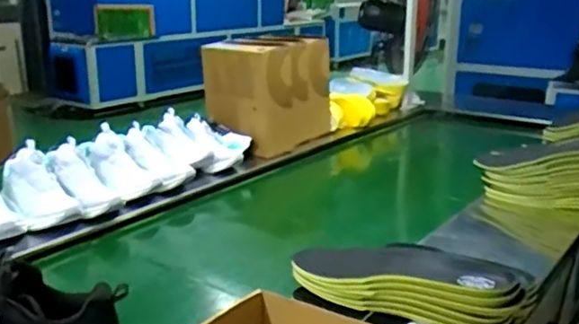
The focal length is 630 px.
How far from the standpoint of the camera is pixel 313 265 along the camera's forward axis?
0.834 metres

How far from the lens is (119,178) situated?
1.363m

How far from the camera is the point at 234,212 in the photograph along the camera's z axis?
4.886ft

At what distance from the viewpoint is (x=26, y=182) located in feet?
4.045

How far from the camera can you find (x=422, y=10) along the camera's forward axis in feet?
7.059

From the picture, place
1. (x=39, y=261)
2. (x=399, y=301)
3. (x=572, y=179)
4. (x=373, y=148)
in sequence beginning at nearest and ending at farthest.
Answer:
(x=399, y=301)
(x=39, y=261)
(x=572, y=179)
(x=373, y=148)

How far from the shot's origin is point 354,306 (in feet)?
2.466

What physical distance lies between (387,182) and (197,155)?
2.529 feet

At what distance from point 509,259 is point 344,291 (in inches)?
17.40

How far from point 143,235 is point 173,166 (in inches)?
8.49

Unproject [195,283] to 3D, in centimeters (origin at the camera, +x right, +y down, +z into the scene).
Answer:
(-16.0, 20.6, 106.4)

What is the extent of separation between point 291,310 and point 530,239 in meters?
0.754

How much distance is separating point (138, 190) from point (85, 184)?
0.352 feet

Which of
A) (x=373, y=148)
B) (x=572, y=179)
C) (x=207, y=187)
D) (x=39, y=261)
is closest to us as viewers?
(x=39, y=261)

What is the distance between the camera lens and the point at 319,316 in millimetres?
754

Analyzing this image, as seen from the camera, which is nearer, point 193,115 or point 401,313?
point 401,313

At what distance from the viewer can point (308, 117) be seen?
177.3 centimetres

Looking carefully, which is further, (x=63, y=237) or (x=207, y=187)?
(x=207, y=187)

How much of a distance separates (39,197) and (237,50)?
603mm

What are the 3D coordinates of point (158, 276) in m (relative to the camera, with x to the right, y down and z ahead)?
(-0.221, 0.194, 1.057)

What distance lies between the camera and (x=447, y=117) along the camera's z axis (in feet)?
7.993

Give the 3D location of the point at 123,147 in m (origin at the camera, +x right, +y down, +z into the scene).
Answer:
(-0.367, -0.032, 1.388)

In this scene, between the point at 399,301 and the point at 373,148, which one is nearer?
the point at 399,301
